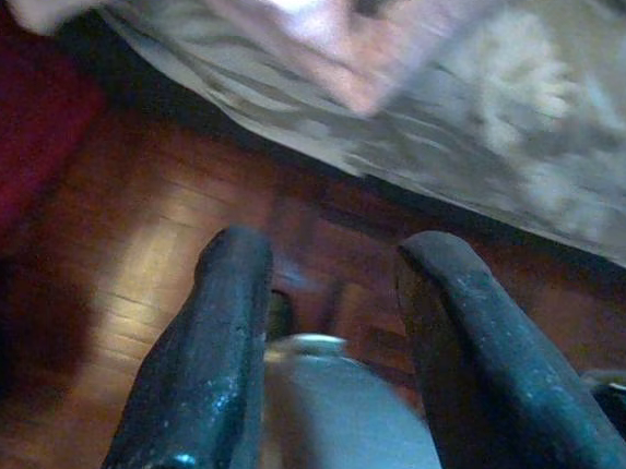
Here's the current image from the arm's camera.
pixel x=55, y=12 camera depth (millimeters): 237
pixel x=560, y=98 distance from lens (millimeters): 275
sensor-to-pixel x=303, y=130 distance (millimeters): 426
